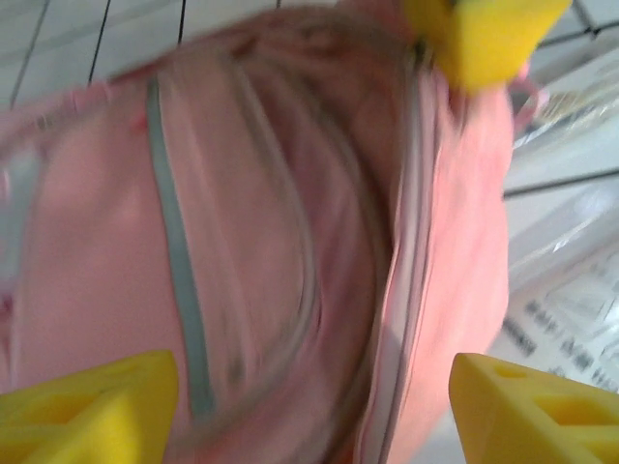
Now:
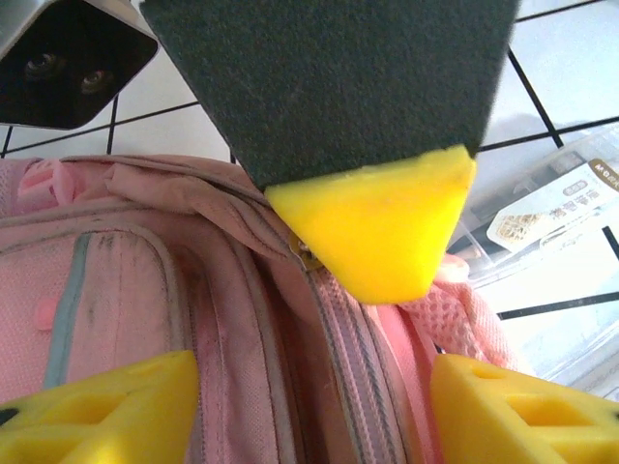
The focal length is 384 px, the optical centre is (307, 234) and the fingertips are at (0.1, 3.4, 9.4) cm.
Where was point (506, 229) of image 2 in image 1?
[543, 110]
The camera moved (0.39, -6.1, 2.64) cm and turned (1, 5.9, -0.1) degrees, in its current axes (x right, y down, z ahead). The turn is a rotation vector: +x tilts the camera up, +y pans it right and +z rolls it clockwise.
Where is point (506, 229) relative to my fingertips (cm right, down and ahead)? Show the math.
Same point in image 1: (543, 110)
Lens distortion: small
Without the rotation = (543, 110) rotated by (-1, -5.9, 0.1) degrees = (491, 124)
Parallax in y = 124 - 229 = -105 px
Pixels from centre = 124 - 234 = -110 px
Depth = (focal length * move down - pixels from centre * move ahead) / parallax = (384 * (-6.1) - (-110) * 2.64) / (-105) = (-2342.4 - (-290.4)) / (-105) = -2052 / (-105) = 19.5 cm
Right of the camera = (x - centre x) * depth / focal length = (506 - 307) * 19.5 / 384 = 10.1 cm
Down from the camera = (y - centre y) * depth / focal length = (229 - 234) * 19.5 / 384 = -0.3 cm
From the fingertips = (right, down, depth) - fingertips = (10.1, -0.3, 19.5) - (0.1, 3.4, 9.4) = (10.0, -3.7, 10.1) cm
Between the fingers? no
